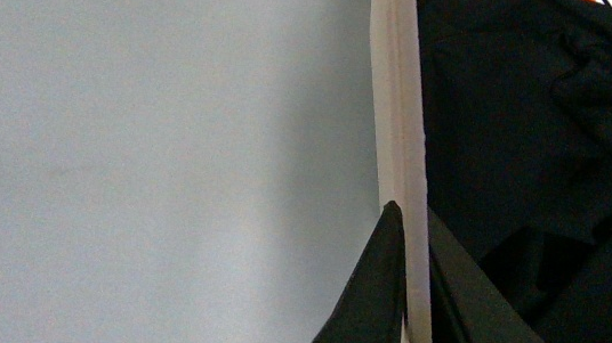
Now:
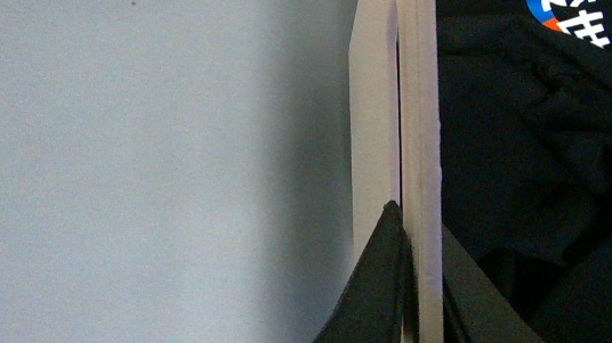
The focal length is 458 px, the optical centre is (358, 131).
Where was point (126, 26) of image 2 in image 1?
[175, 20]
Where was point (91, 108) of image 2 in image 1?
[149, 95]
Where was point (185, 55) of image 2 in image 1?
[230, 42]
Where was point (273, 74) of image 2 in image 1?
[310, 55]
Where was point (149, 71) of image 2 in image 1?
[198, 58]
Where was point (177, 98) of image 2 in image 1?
[224, 81]
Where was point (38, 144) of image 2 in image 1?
[103, 129]
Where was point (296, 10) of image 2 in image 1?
out of view
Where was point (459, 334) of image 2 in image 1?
on the gripper
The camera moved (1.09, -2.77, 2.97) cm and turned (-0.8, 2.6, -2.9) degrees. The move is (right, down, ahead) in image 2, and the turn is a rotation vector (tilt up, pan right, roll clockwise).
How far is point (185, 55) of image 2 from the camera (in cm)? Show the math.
Match in image 1: (230, 42)
Lens distortion: small
Without the rotation = (230, 42) rotated by (0.8, -2.6, 2.9) degrees = (212, 27)
Shift in y = 27 - 55 = -28 px
Pixels from centre = 27 - 131 = -104 px
Depth = (focal length · move down - pixels from centre · move ahead) / shift = (458 · (-2.77) - (-104) · 2.97) / (-28) = (-1268.66 - (-308.88)) / (-28) = -959.78 / (-28) = 34.3 cm
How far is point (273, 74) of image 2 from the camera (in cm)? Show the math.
Match in image 1: (310, 55)
Lens distortion: small
Without the rotation = (310, 55) rotated by (0.8, -2.6, 2.9) degrees = (293, 45)
Shift in y = 45 - 74 = -29 px
Pixels from centre = 45 - 131 = -86 px
Depth = (focal length · move down - pixels from centre · move ahead) / shift = (458 · (-2.77) - (-86) · 2.97) / (-29) = (-1268.66 - (-255.42)) / (-29) = -1013.24 / (-29) = 34.9 cm
